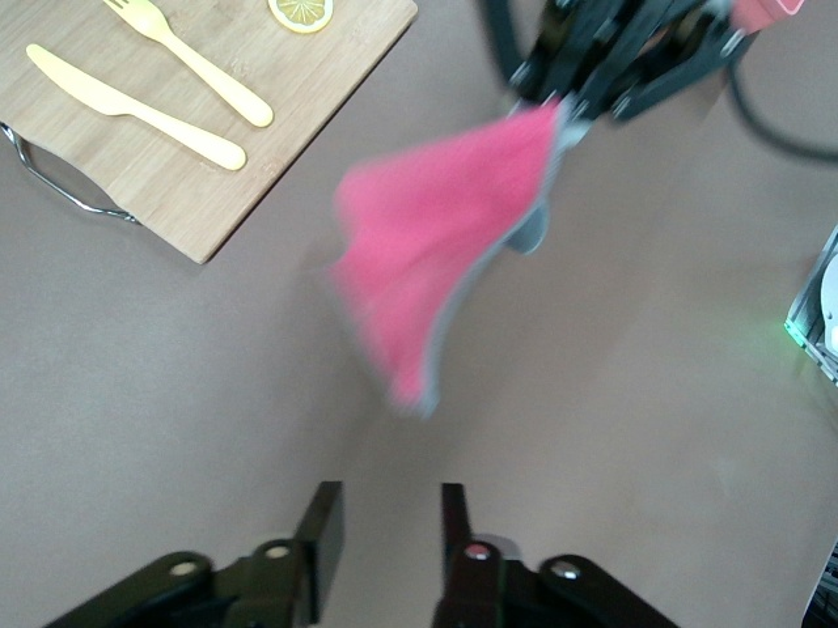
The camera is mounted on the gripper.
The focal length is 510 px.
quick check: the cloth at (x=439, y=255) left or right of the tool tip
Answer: Right, as far as I can tell.
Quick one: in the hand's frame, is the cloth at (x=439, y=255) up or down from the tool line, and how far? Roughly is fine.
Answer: Shift 9 cm up.
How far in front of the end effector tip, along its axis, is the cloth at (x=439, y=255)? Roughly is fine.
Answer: It's 9 cm.
